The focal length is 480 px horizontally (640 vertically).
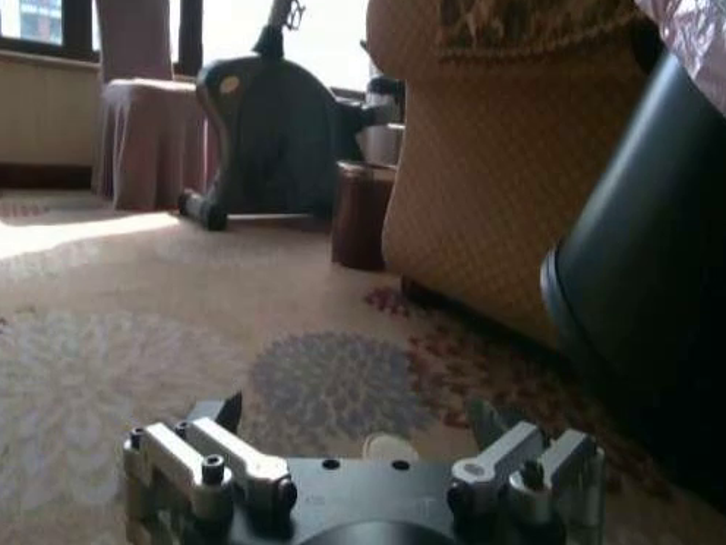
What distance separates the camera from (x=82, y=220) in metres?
1.69

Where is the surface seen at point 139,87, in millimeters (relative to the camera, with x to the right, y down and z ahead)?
(-979, -608, 1968)

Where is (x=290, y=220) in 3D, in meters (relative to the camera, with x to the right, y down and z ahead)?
(-0.340, -0.183, 2.150)

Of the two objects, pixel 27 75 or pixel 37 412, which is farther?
pixel 27 75

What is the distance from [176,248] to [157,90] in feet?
2.57

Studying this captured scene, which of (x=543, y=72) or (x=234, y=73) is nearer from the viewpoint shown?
(x=543, y=72)

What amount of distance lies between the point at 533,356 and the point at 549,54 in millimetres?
492

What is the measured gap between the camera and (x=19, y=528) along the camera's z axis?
488 mm

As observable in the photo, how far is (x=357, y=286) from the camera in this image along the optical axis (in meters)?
1.38

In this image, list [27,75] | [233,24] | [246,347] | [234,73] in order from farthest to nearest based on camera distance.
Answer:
1. [233,24]
2. [27,75]
3. [234,73]
4. [246,347]

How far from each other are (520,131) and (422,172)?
0.28 metres

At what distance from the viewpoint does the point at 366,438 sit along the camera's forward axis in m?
0.72

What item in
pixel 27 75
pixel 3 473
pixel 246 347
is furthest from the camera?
pixel 27 75

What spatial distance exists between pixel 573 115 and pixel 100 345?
3.206 feet

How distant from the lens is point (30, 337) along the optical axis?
859 millimetres

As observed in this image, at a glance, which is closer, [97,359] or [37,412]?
[37,412]

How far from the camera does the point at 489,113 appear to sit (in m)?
1.10

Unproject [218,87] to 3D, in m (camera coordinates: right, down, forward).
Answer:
(-0.592, -0.568, 1.863)

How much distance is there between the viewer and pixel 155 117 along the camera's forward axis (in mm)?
1999

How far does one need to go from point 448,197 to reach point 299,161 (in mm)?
1088

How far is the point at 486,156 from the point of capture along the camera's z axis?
1105 mm

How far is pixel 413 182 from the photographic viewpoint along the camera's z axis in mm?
1277

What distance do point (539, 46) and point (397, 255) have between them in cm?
58.9
